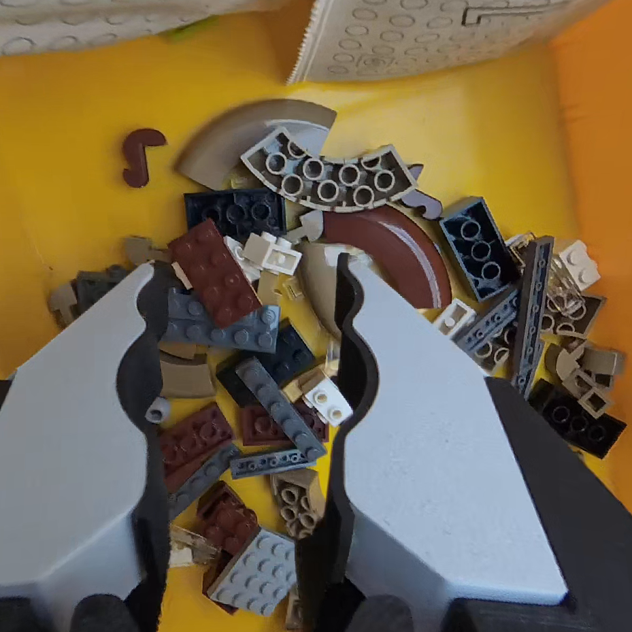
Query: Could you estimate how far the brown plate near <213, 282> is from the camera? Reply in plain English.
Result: Along the camera's viewing axis, the brown plate near <213, 282> is 16.9 centimetres out.
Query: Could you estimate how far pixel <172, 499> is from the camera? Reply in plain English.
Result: Along the camera's viewing axis, pixel <172, 499> is 20.4 centimetres out.
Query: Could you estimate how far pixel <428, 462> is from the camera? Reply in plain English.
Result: Along the camera's viewing axis, pixel <428, 462> is 8.0 centimetres out.
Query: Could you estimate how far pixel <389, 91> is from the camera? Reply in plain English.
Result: Along the camera's viewing axis, pixel <389, 91> is 18.2 centimetres out.
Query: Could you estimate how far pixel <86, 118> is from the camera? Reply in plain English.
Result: Along the camera's viewing axis, pixel <86, 118> is 17.0 centimetres out.
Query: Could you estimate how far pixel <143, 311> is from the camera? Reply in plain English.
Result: Along the camera's viewing axis, pixel <143, 311> is 11.2 centimetres out.
